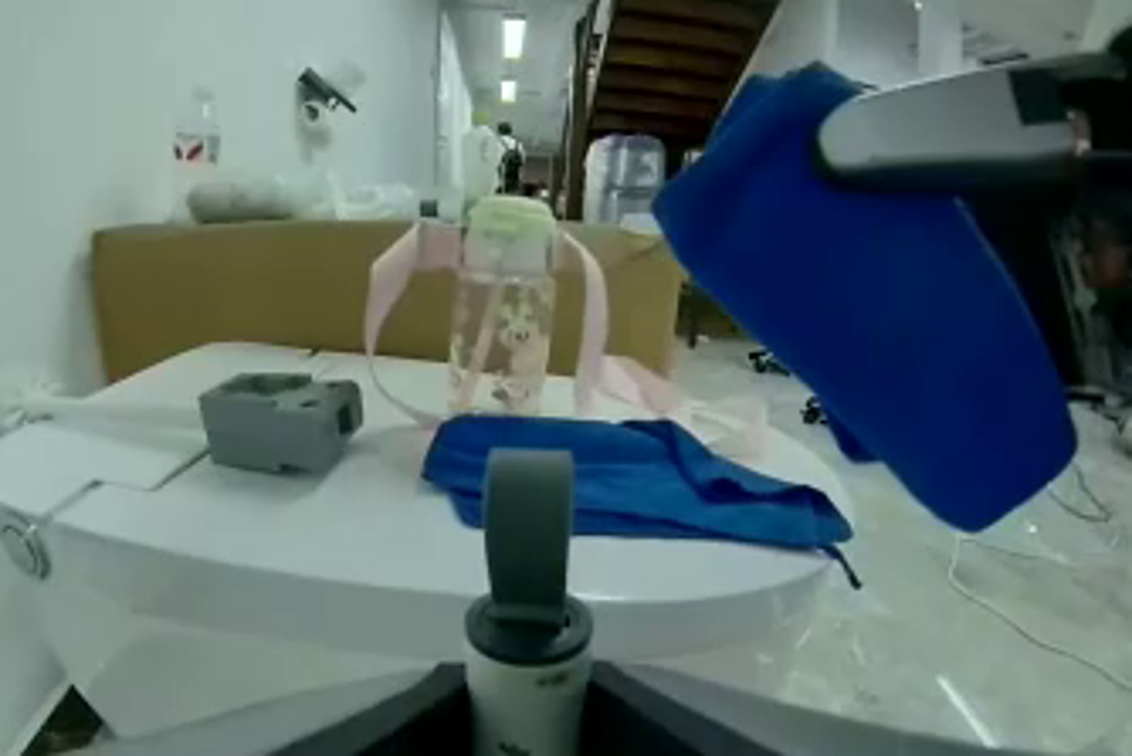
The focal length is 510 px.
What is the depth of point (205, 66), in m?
0.788
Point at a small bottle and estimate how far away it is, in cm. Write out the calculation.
Position in the image: (510, 252)
Edge pixels: (456, 302), (554, 310)
Size in the image = sqrt((554 - 456)^2 + (310 - 302)^2) = 98 px
Real size ≈ 7.5 cm
Distance from the camera = focal length * real size / size in the image = 510 * 7.5 / 98 = 39.0 cm
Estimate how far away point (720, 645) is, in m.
0.263
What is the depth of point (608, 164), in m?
3.962
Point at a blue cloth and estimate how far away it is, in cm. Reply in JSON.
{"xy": [886, 300], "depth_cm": 13.9}
